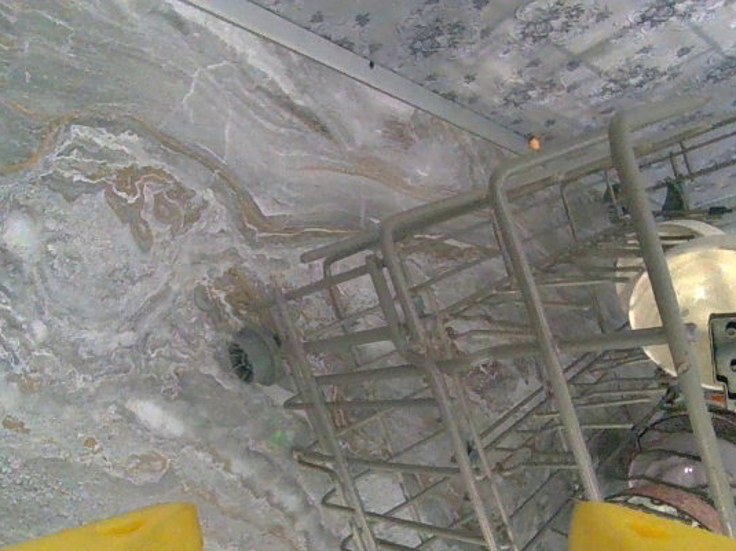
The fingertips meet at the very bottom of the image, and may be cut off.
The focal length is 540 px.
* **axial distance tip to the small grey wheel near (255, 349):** 18.7 cm
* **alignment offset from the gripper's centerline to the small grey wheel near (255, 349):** left: 6.8 cm, then down: 6.2 cm
